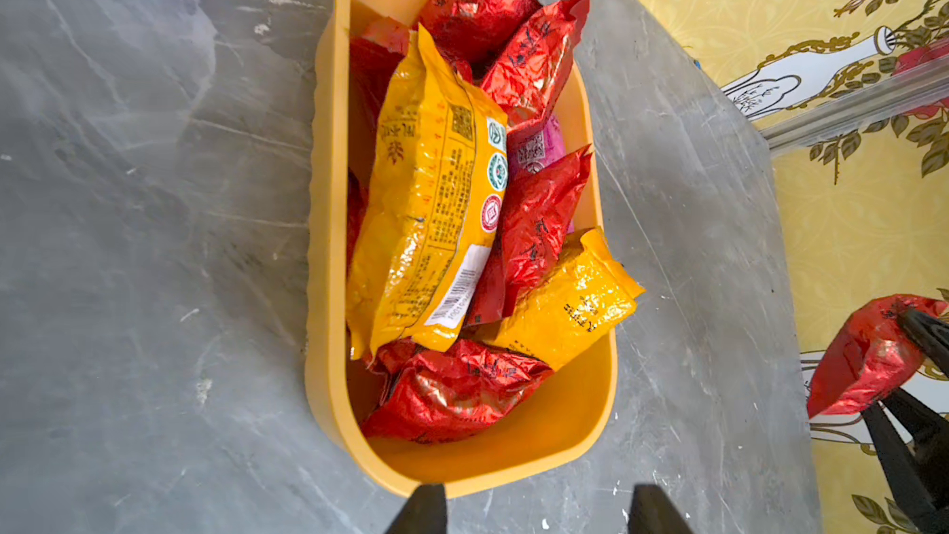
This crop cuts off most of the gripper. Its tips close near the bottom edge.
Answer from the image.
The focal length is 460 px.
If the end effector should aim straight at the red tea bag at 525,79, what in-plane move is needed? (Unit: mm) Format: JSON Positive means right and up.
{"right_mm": -2, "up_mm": 57}
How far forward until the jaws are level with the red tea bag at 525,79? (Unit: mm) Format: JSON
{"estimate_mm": 186}
